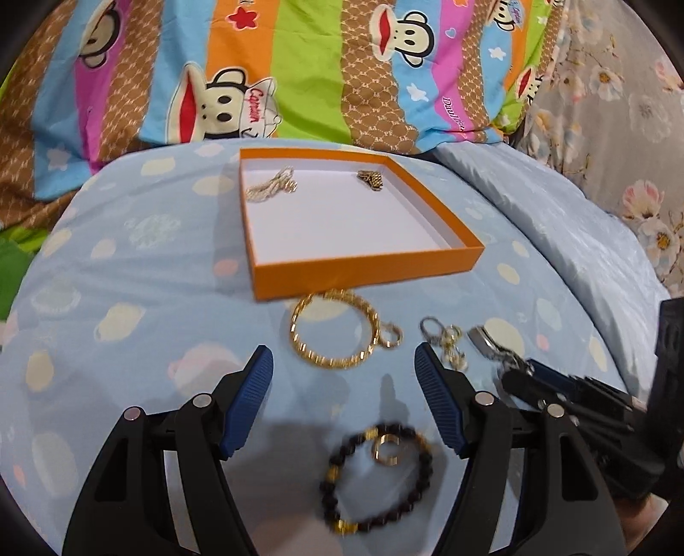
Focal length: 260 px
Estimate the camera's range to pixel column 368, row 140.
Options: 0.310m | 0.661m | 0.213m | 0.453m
0.453m
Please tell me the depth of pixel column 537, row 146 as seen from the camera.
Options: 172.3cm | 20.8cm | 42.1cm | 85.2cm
85.2cm
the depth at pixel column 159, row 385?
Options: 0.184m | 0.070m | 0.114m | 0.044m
0.114m
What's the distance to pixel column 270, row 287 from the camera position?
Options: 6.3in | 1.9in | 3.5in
6.3in
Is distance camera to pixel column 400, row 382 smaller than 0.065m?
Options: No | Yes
No
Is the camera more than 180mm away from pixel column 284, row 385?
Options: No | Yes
No
